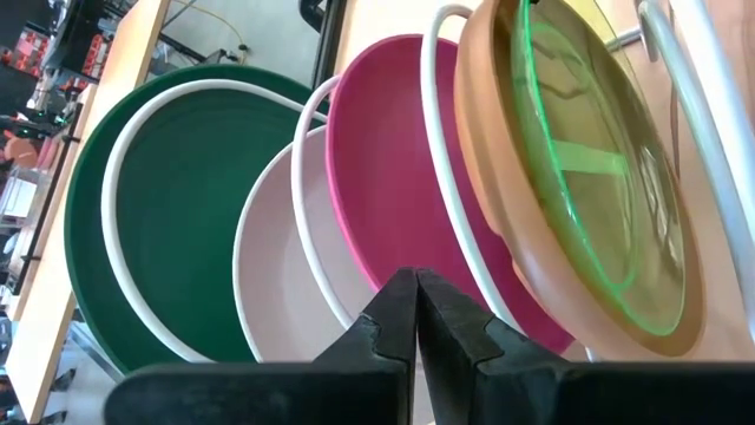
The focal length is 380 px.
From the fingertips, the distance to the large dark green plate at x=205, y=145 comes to 172 millimeters.
